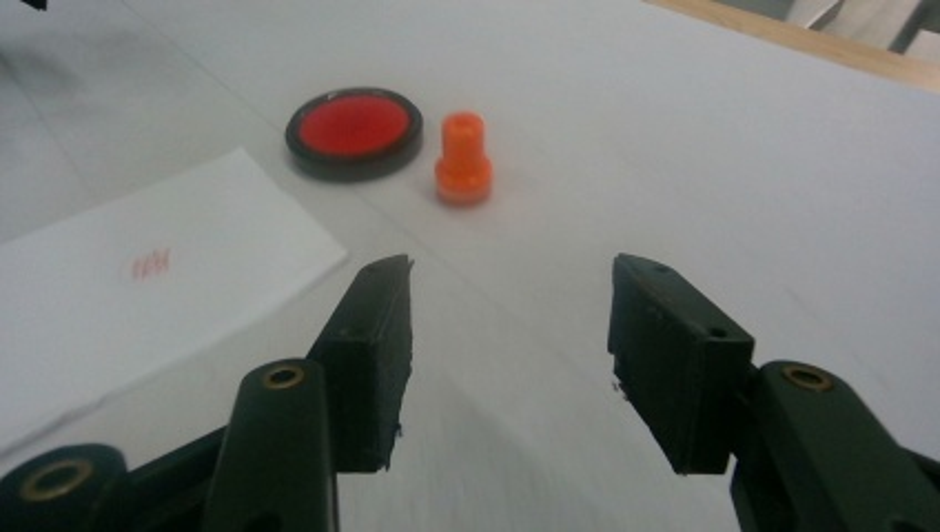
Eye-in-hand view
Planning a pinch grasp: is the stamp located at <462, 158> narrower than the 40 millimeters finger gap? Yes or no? yes
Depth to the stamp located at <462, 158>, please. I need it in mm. 213
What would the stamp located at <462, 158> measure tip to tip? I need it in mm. 42
